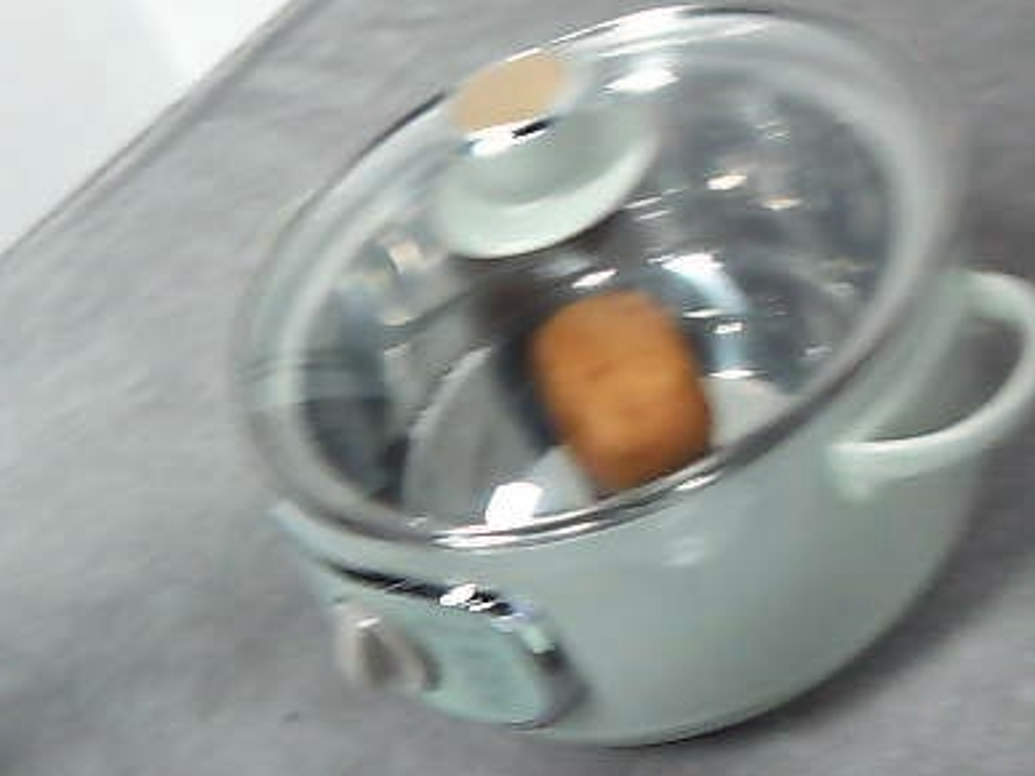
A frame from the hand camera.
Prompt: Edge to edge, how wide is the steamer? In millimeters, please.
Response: 227 millimeters

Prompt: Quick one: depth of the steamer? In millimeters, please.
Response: 347 millimeters

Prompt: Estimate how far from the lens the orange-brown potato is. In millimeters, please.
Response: 400 millimeters

